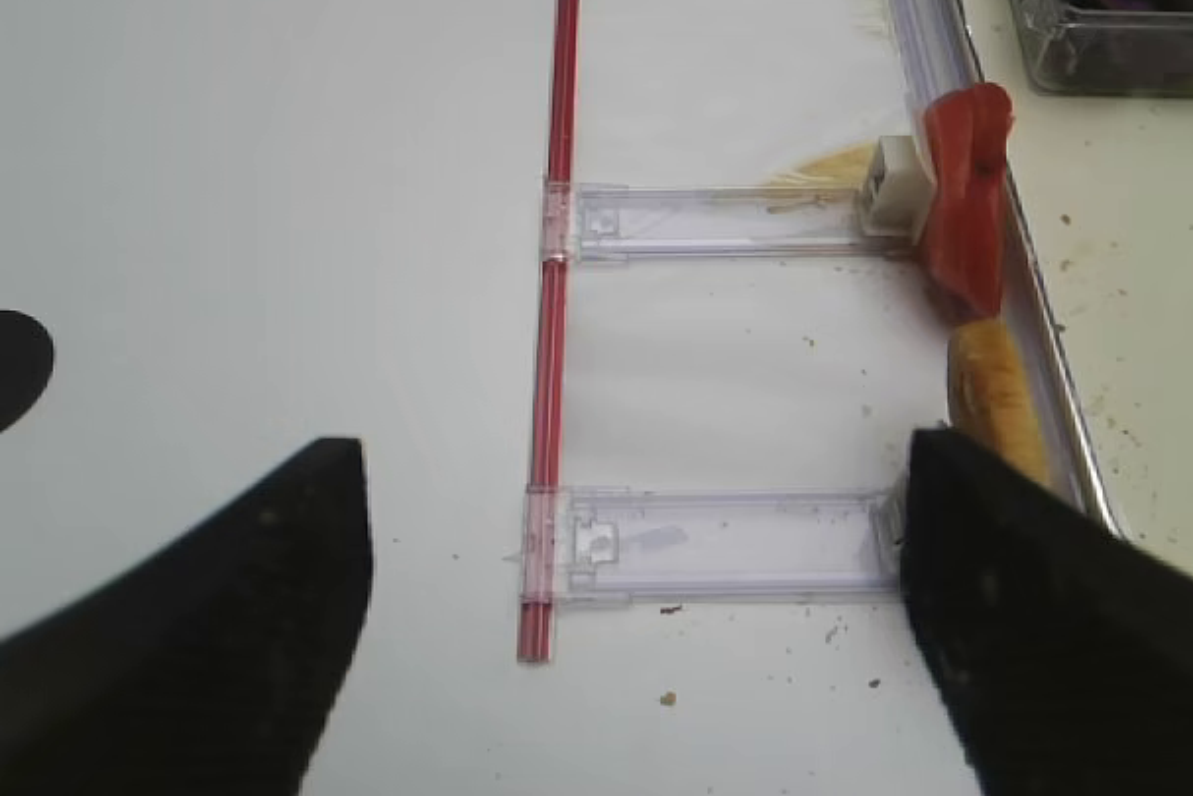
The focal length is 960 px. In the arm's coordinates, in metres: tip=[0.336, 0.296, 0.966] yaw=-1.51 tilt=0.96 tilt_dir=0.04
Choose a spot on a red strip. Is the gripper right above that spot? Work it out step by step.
Red strip: at (553, 285)
Where the gripper would land: (614, 751)
Error right in the picture ≈ -0.025 m
Error up in the picture ≈ 0.171 m
Picture right, in the arm's axes = (cos(yaw), sin(yaw)) = (cos(-1.51), sin(-1.51)) = (0.061, -0.998)
Picture up, in the arm's axes = (-sin(yaw), cos(yaw)) = (0.998, 0.061)
Move = error right × picture right + error up × picture up = -0.025 × (0.061, -0.998) + 0.171 × (0.998, 0.061) = (0.169, 0.035) m
New position = tip + move = (0.336, 0.296) + (0.169, 0.035) = (0.505, 0.331) m
Distance to move = √(0.169² + 0.035²) = 0.173 m
Lined up (within 0.02 m)? 0.173 ≥ 0.02, so no
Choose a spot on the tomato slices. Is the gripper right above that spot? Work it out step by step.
Tomato slices: at (965, 199)
Where the gripper would land: (614, 751)
Error right in the picture ≈ 0.124 m
Error up in the picture ≈ 0.168 m
Picture right, in the arm's axes = (cos(yaw), sin(yaw)) = (cos(-1.51), sin(-1.51)) = (0.061, -0.998)
Picture up, in the arm's axes = (-sin(yaw), cos(yaw)) = (0.998, 0.061)
Move = error right × picture right + error up × picture up = 0.124 × (0.061, -0.998) + 0.168 × (0.998, 0.061) = (0.175, -0.114) m
New position = tip + move = (0.336, 0.296) + (0.175, -0.114) = (0.511, 0.182) m
Distance to move = √(0.175² + (-0.114)²) = 0.209 m
Lined up (within 0.02 m)? 0.209 ≥ 0.02, so no
